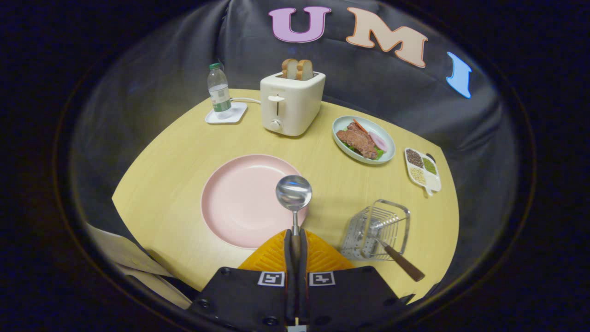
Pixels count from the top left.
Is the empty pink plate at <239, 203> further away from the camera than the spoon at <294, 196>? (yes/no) Yes.
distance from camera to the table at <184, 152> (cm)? 35.5 cm.
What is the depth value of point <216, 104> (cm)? 38.7 cm.
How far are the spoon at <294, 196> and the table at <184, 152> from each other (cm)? 40.2 cm.
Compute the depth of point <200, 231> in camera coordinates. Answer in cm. 24.0 cm.
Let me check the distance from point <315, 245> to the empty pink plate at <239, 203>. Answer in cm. 21.6 cm.
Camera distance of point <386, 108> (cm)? 56.0 cm.
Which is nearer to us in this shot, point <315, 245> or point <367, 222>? Point <315, 245>.
